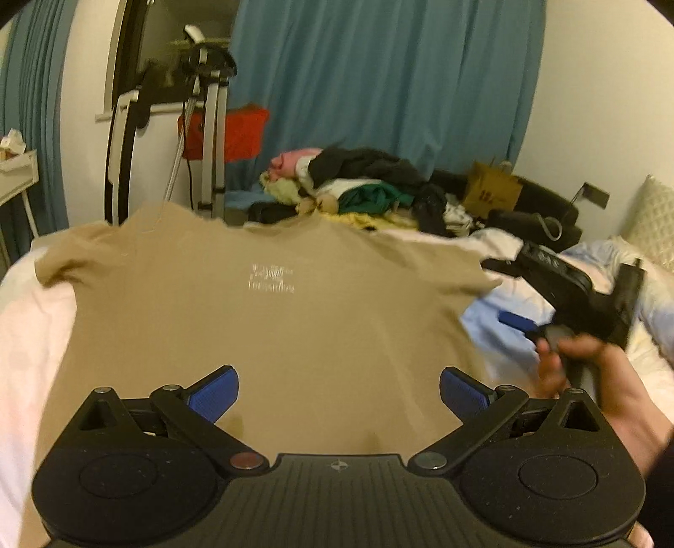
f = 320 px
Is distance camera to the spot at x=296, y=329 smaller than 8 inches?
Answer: no
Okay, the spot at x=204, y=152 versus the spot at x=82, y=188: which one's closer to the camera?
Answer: That's the spot at x=204, y=152.
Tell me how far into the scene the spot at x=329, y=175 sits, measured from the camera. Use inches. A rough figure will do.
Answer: Around 43 inches.
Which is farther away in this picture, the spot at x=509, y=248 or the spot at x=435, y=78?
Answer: The spot at x=435, y=78 is deeper.
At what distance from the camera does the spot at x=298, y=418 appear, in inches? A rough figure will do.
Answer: I'd estimate 10 inches.
